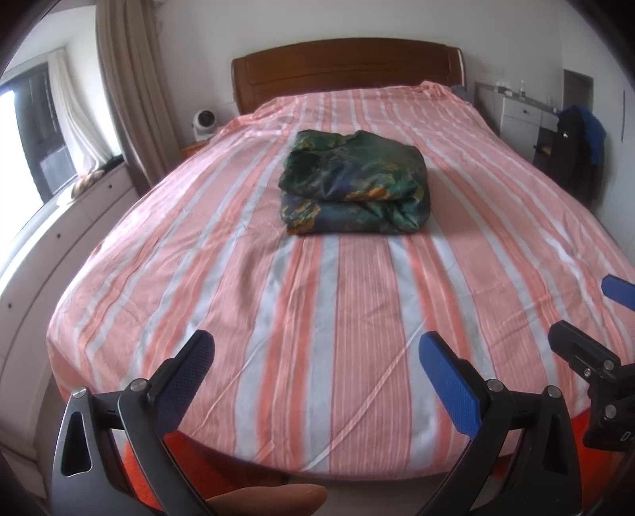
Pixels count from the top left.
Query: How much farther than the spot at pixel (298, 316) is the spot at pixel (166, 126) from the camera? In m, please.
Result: 1.36 meters
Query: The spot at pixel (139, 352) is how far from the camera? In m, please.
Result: 0.27 meters
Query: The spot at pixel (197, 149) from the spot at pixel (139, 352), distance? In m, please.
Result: 1.96 meters
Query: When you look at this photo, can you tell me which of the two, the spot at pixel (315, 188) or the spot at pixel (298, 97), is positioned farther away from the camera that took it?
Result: The spot at pixel (298, 97)
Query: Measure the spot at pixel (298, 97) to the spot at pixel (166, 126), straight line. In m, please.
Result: 1.25 meters
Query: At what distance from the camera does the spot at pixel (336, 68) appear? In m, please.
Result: 1.37 meters
